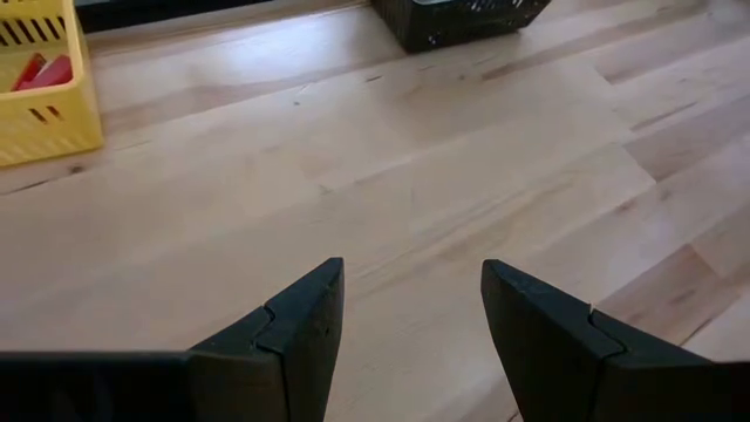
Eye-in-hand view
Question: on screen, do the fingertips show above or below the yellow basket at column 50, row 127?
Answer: In the 2D image, the fingertips are below the yellow basket at column 50, row 127.

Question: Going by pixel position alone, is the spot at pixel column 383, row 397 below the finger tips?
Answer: Yes.

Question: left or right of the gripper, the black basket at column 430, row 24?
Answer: right

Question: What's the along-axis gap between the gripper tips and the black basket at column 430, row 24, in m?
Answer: Roughly 0.212 metres ahead of the tips.

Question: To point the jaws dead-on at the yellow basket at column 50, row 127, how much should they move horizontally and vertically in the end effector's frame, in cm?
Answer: It's 17.8 centimetres to the left and 3.2 centimetres up in the gripper's frame.

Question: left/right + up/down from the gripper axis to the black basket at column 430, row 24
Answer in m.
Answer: To line the gripper up with the black basket at column 430, row 24 in its own frame, it should move 0.028 metres to the right and 0.092 metres up.

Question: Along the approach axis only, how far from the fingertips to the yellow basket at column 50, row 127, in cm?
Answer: 10.0 centimetres.

